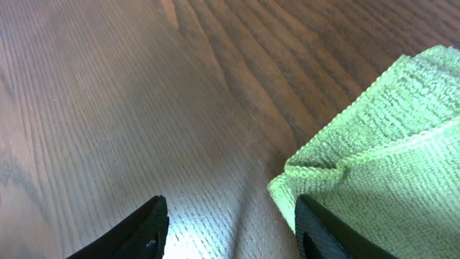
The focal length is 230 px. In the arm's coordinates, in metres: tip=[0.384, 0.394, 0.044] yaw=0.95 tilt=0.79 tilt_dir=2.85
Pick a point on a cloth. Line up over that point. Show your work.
Cloth: at (376, 166)
Going straight down, the gripper lands at: (253, 210)
Gap right in the picture ≈ 0.061 m
Gap up in the picture ≈ 0.020 m
Picture right, in the arm's axes = (cos(yaw), sin(yaw)) = (cos(0.95), sin(0.95)) = (0.582, 0.813)
Picture up, in the arm's axes = (-sin(yaw), cos(yaw)) = (-0.813, 0.582)
Move = gap right × picture right + gap up × picture up = 0.061 × (0.582, 0.813) + 0.020 × (-0.813, 0.582) = (0.019, 0.061) m
Goal = tip + move = (0.384, 0.394) + (0.019, 0.061) = (0.403, 0.455) m
Distance to move = √(0.019² + 0.061²) = 0.064 m
Already lined up (within 0.02 m)? 0.064 ≥ 0.02, so no
